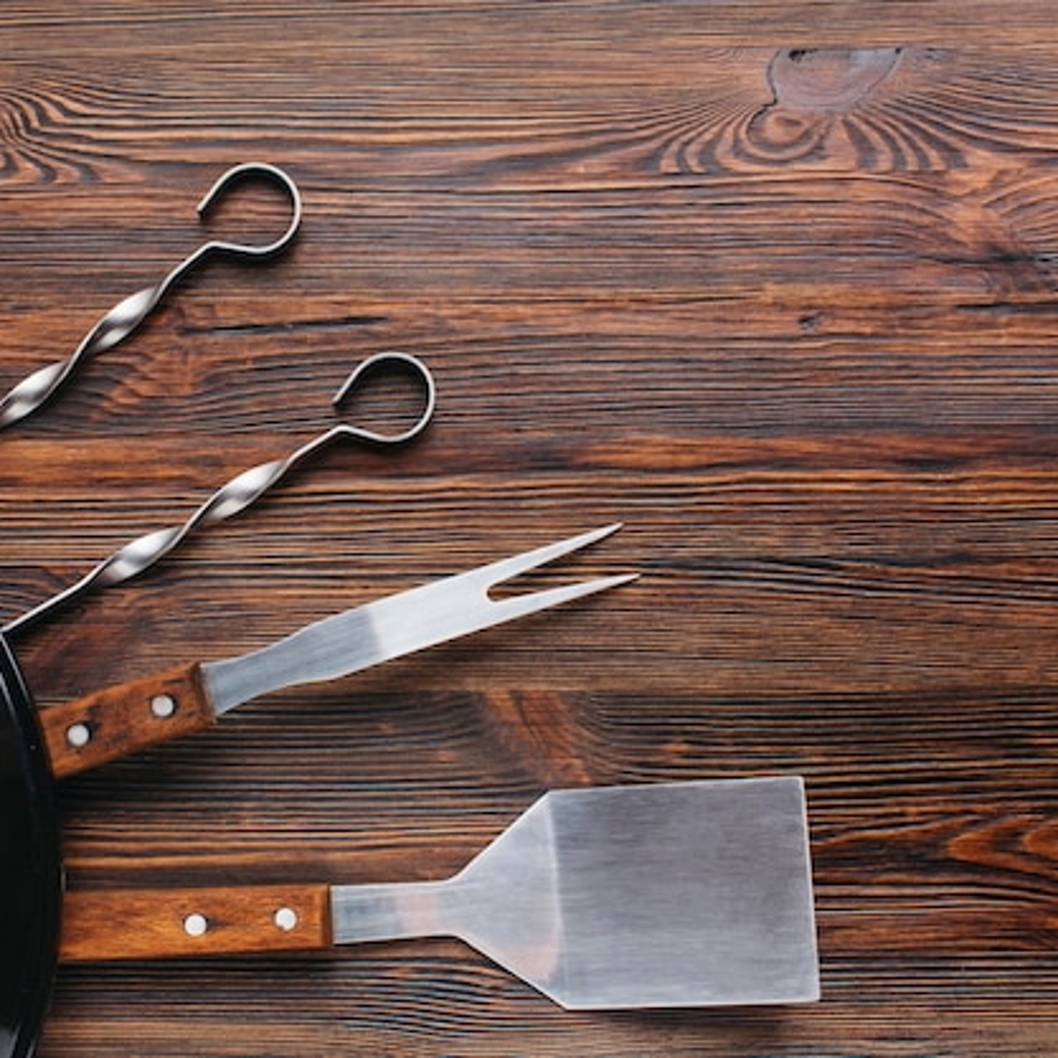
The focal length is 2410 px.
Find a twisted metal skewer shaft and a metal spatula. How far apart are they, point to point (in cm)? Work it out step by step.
Twisted metal skewer shaft: pixel (237, 490), depth ≈ 101.9 cm
Metal spatula: pixel (549, 904), depth ≈ 99.6 cm
Offset across the image ≈ 21.5 cm
Depth offset = 101.9 - 99.6 = 2.3 cm
Distance = √(offset across the image² + depth offset²) = √(21.5² + 2.3²) = 21.6 cm
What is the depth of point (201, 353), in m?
1.040
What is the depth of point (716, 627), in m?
1.021
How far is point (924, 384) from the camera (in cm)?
103.3
